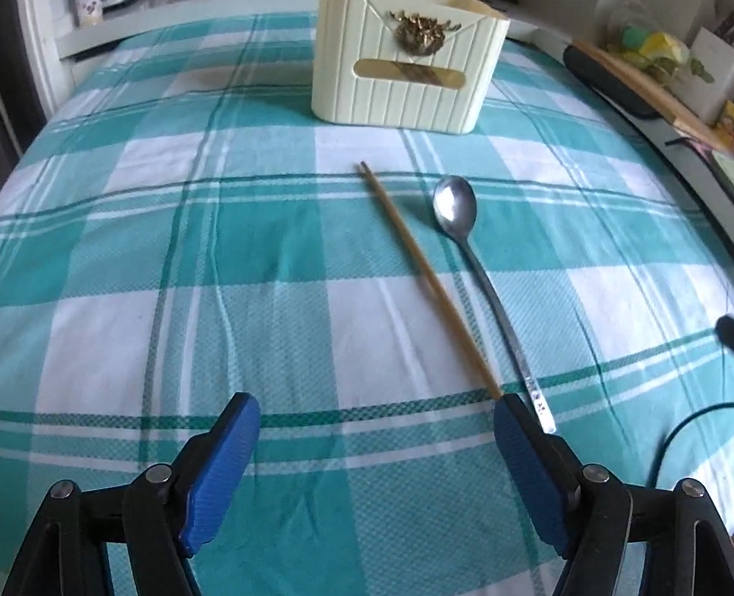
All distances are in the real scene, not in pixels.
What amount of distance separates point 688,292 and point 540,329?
8.25 inches

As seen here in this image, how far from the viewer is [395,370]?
184 mm

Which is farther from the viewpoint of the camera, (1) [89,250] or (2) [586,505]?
(1) [89,250]

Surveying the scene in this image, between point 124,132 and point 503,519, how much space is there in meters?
0.429

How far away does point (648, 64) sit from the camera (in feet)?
1.909

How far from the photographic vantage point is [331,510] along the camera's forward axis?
0.464ft

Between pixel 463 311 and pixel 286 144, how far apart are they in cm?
19.7

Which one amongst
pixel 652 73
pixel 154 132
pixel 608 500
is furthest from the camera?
pixel 652 73

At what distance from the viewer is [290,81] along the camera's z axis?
35.8 cm

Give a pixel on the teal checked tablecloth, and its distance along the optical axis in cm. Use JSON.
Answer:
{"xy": [197, 240], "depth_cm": 21.6}

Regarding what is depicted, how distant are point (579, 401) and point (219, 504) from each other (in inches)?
7.61

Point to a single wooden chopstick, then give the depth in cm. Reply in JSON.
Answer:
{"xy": [429, 277], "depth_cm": 21.8}

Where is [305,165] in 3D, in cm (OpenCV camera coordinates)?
(-4.7, -10.1, 26.9)

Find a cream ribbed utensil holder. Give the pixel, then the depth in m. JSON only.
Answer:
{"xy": [408, 66], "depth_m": 0.265}

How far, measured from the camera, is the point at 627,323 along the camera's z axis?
0.731 ft

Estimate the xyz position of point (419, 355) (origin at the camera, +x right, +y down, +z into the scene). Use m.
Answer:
(0.027, 0.030, 0.191)

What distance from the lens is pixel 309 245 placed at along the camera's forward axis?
224mm

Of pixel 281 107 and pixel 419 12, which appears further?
pixel 281 107

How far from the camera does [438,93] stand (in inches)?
11.31

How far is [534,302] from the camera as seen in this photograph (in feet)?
0.725

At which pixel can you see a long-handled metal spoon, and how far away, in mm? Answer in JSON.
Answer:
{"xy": [489, 288], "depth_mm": 218}
